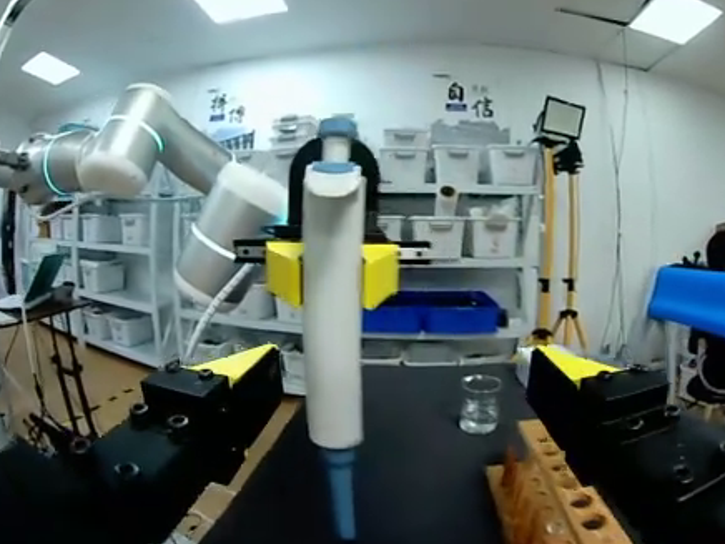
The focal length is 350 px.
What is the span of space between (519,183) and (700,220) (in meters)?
2.115

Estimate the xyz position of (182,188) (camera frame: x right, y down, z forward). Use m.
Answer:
(-1.273, -0.531, 2.169)

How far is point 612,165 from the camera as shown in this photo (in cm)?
213.9

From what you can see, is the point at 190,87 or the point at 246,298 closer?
the point at 246,298

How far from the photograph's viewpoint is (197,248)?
1.193ft

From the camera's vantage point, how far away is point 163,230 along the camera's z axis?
2427 mm

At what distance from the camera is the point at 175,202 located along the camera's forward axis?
7.177ft

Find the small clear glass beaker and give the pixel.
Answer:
(479, 401)

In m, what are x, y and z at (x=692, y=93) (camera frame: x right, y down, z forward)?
(3.126, -1.606, 1.879)

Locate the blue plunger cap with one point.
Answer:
(338,128)

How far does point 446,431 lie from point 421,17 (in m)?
2.506

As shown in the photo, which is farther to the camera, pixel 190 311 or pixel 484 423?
pixel 190 311

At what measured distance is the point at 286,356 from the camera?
7.031 ft

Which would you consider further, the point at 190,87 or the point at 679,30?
the point at 190,87

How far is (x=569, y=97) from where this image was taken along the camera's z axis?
7.054 ft

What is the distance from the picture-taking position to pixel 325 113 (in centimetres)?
247.9

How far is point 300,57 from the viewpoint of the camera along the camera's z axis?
2.476 m

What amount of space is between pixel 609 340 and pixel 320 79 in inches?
123.41

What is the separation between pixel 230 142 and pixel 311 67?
902 millimetres
